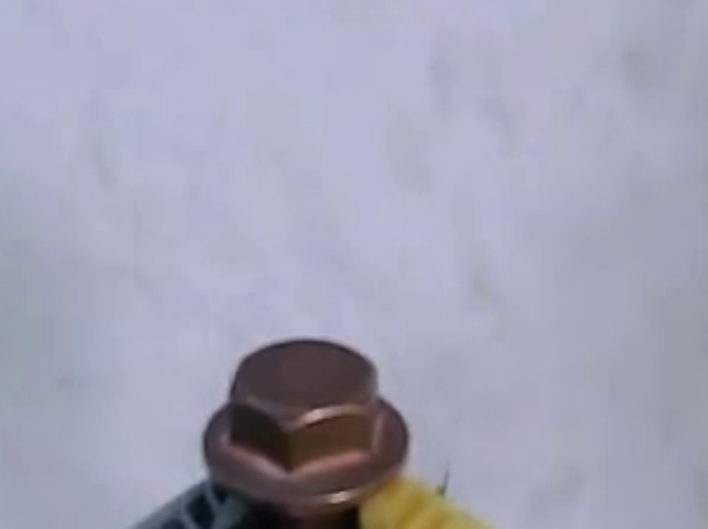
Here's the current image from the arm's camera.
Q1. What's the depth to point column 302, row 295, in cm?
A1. That's 20.5 cm.

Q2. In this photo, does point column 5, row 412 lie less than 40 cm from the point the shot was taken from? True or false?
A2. true

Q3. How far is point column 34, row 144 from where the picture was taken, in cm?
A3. The depth is 20.7 cm.

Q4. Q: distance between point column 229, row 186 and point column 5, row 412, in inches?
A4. ~2.5 in

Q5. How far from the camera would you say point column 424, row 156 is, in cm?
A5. Around 20.2 cm.

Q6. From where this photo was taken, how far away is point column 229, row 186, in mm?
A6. 205 mm from the camera.

